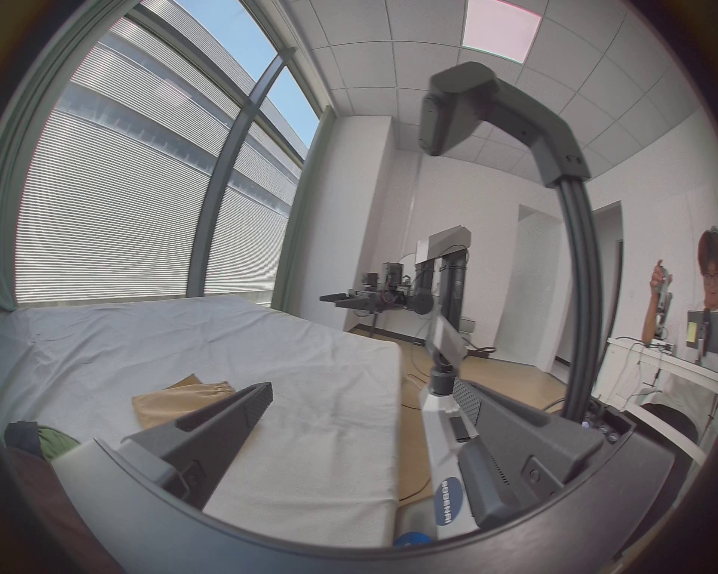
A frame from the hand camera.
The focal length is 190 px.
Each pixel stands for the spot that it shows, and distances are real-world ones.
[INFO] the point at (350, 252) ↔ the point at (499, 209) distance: 2.3 m.
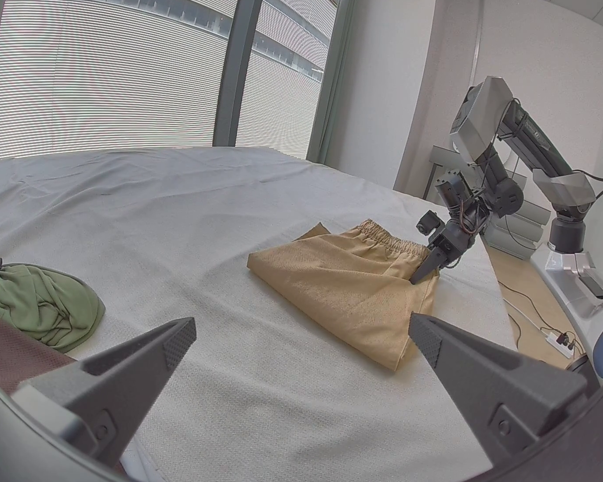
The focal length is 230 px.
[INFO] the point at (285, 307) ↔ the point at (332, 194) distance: 0.6 m.
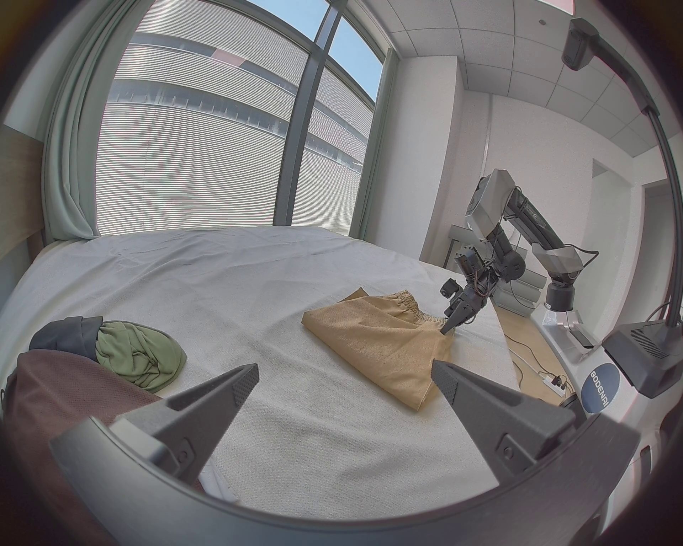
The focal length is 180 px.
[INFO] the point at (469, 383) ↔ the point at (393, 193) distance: 2.2 m.
